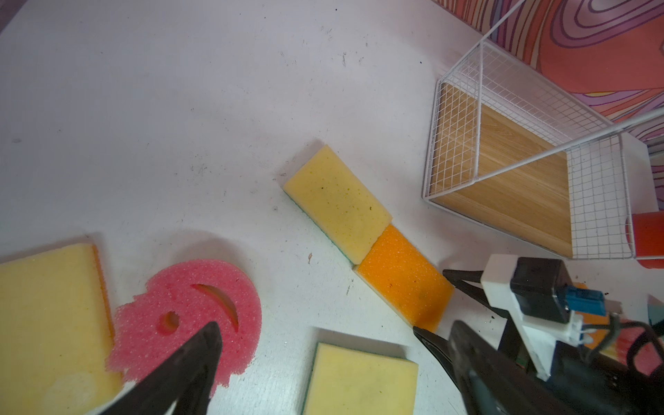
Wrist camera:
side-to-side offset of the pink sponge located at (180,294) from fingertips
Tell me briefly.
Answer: Looks like 120 millimetres left.
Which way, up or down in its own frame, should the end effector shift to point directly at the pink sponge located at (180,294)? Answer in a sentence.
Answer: It's down.
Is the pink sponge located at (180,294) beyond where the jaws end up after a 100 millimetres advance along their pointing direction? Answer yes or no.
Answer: No.
